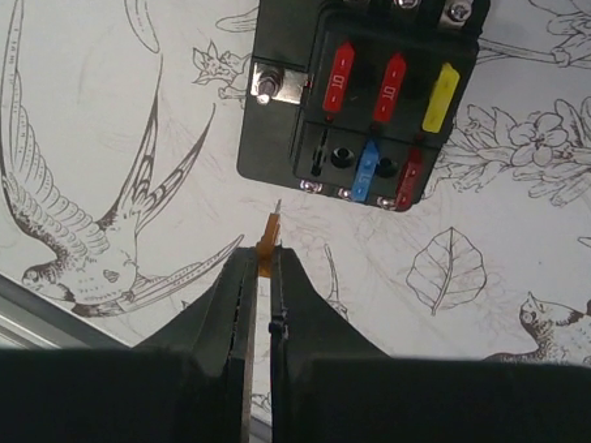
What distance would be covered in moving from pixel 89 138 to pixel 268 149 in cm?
7.6

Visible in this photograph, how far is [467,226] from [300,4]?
0.362 feet

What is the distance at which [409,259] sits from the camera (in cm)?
22.5

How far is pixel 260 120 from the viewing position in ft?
0.616

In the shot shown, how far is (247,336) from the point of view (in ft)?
0.280

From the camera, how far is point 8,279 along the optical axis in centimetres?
26.8

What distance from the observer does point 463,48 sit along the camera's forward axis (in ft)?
0.495

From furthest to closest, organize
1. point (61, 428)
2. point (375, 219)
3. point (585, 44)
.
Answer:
1. point (375, 219)
2. point (585, 44)
3. point (61, 428)

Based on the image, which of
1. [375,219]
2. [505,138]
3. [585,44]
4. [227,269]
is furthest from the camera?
[375,219]

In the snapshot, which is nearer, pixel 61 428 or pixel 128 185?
pixel 61 428

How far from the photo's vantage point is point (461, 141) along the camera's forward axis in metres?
0.189

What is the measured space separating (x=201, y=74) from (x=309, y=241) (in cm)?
8.5

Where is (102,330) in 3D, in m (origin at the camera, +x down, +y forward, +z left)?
(0.060, 0.280, 0.107)

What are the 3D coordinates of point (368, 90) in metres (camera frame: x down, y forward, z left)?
(-0.041, 0.159, -0.023)

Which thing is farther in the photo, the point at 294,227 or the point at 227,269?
the point at 294,227

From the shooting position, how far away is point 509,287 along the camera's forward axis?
22.7 centimetres

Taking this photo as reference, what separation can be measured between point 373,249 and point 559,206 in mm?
73

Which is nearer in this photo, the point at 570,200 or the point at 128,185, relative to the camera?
the point at 570,200

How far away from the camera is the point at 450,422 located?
0.033m

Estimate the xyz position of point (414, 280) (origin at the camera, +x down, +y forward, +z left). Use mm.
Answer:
(26, 232, -52)

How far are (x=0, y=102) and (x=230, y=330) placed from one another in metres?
0.173

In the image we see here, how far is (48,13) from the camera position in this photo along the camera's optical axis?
0.176 m

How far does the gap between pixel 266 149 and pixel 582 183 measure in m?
0.118
